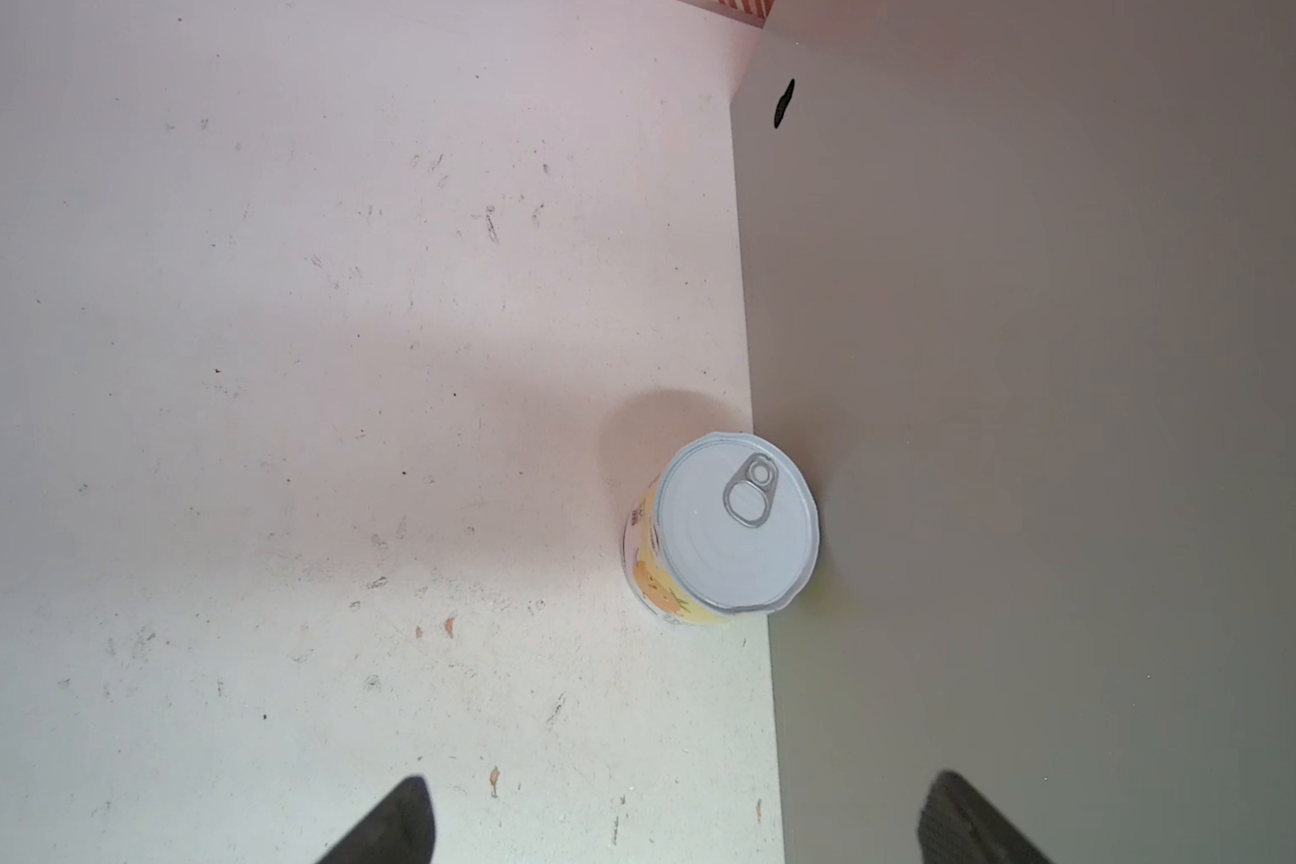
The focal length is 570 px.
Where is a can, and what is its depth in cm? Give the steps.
Pixel: (718, 542)
Edge pixels: (720, 433), (720, 620)
Size in the image = 620 − 433 = 187 px
Actual size ≈ 7.4 cm
Depth = focal length × actual size / size in the image = 570 × 7.4 / 187 = 22.6 cm
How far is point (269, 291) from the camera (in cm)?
26.6
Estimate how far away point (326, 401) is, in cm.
26.1
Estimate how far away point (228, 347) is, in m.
0.254
